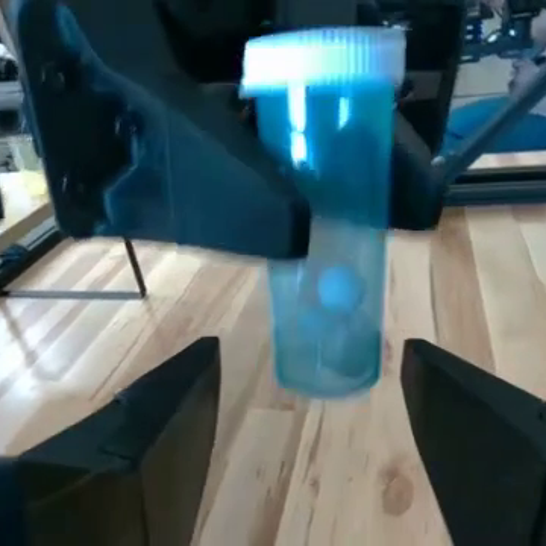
Q1. What's the spacing between the jaw tips and the white cap @ <345, 53> in centimetres? Tell me briefly.
A1. My estimate: 6.3 centimetres.

Q2. How far apart are the jaw tips and the light blue medicine bottle in centimetres? Tell me briefly.
A2. 6.1 centimetres in a straight line.

